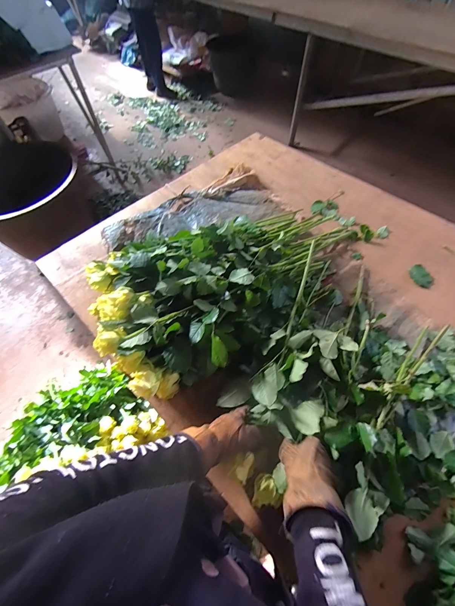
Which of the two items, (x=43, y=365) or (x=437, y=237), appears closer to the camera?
(x=437, y=237)

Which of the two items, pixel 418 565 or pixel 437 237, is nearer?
pixel 418 565

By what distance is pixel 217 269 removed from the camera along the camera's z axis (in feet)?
1.946

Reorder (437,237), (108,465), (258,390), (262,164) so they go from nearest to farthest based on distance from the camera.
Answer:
(108,465), (258,390), (437,237), (262,164)

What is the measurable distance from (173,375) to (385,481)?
403 millimetres

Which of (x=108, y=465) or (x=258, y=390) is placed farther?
(x=258, y=390)

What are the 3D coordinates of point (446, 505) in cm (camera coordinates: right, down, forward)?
(36.9, 34.1, 47.2)

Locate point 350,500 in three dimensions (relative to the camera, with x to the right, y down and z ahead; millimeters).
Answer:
(182, 294, 416)

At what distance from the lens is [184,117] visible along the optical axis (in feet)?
8.035

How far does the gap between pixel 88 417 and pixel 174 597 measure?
86.5 centimetres

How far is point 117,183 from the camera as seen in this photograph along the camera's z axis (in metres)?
2.084

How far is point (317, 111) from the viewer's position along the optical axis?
2.094 meters

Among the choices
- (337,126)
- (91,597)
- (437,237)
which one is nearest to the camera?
(91,597)

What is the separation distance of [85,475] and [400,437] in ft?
1.626

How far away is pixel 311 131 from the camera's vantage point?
85.92 inches

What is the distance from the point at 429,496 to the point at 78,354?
1.559 meters

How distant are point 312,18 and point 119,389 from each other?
231.9 centimetres

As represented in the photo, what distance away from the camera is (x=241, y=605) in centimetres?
22.5

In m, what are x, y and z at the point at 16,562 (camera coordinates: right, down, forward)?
(-0.141, 0.174, 0.188)

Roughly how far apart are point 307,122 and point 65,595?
8.577 ft

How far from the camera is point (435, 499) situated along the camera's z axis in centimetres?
47.5

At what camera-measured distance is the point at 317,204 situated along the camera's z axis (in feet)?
2.797

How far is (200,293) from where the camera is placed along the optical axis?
55.6 cm
